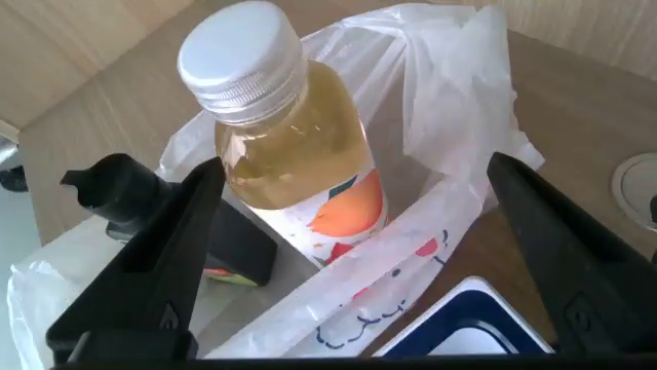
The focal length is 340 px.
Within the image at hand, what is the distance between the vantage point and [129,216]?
0.168m

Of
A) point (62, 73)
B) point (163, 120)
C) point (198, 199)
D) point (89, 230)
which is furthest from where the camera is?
point (62, 73)

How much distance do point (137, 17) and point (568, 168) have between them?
1.765ft

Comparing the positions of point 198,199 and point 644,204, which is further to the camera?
point 644,204

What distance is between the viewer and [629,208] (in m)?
0.191

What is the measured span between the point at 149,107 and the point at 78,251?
179mm

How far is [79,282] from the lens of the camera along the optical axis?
0.741ft

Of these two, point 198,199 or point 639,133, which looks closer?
point 198,199

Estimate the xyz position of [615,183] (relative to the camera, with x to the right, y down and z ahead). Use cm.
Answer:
(17.3, -0.1, 20.0)

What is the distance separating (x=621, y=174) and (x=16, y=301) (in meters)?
0.384

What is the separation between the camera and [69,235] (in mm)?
232

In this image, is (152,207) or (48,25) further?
(48,25)

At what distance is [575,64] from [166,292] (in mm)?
303

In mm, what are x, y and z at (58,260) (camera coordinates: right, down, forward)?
(-182, 51, 224)

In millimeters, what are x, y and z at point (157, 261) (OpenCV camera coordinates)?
(-40, 18, 79)

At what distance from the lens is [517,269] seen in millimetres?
193

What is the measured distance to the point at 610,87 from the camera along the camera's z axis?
0.761ft

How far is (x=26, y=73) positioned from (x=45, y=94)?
0.036 meters

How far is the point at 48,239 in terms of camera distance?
0.297 meters

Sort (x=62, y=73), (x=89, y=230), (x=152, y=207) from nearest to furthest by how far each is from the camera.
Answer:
(x=152, y=207), (x=89, y=230), (x=62, y=73)

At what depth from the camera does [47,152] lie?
36.4cm

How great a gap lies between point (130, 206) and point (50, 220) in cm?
21.3

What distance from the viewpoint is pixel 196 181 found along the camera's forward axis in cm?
10.8
